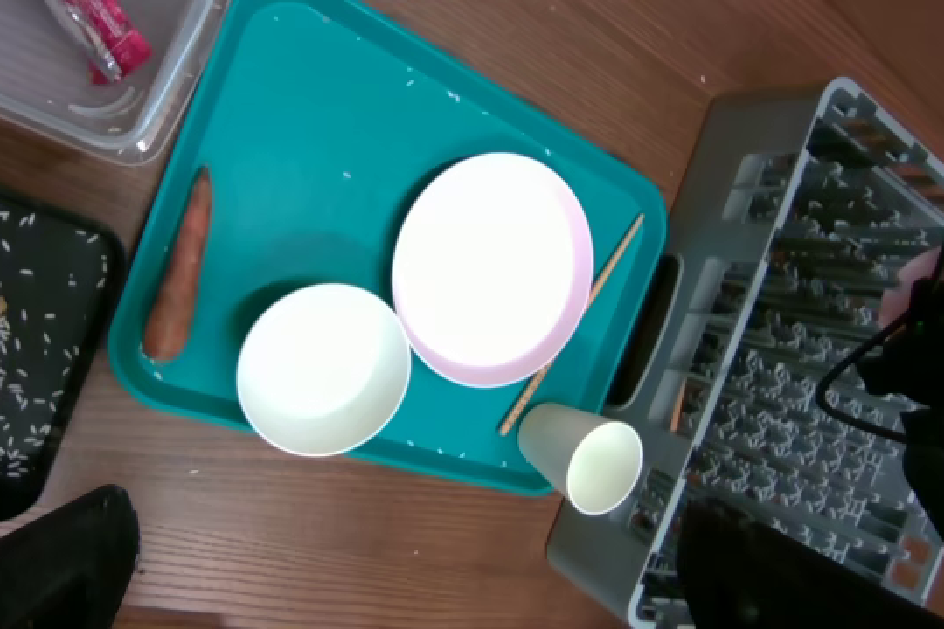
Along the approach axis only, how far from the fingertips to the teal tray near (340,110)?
Around 0.352 m.
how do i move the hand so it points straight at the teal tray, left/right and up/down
Left 0.049 m, then up 0.027 m.
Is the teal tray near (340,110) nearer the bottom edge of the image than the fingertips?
No.
